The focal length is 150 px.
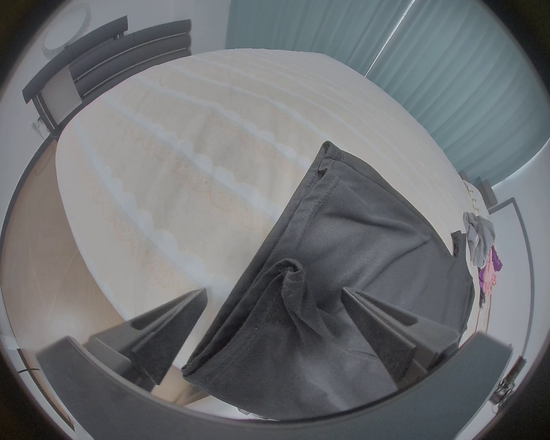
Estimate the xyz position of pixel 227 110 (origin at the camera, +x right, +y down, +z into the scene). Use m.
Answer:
(-0.063, -0.148, 0.167)

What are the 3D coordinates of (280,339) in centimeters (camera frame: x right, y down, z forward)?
(0.4, 9.1, 9.4)

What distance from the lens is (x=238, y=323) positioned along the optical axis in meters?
0.094

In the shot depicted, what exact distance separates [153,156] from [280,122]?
0.162m

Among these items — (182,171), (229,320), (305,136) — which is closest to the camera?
(229,320)

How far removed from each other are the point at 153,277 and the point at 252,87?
0.309 metres

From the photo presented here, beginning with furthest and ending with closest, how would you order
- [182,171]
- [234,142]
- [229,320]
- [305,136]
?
[305,136], [234,142], [182,171], [229,320]

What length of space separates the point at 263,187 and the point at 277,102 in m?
0.169

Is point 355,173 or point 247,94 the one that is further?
point 247,94

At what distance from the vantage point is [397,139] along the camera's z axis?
0.966ft

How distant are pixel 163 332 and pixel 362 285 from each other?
6.17 inches

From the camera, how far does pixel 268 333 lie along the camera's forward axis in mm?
95

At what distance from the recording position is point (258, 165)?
0.148 meters

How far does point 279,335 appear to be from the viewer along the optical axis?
0.313ft

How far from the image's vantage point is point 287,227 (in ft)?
0.418

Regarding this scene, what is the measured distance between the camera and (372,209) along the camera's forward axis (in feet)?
0.519

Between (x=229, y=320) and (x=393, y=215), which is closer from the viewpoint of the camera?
(x=229, y=320)

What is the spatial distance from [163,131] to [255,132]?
0.361 feet

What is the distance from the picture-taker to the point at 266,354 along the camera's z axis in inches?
3.44

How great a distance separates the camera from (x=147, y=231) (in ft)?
0.328

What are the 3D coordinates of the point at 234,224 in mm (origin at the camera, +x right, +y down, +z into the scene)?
(-33, 4, 122)

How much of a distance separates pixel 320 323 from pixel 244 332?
0.059m

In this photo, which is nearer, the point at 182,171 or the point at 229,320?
the point at 229,320
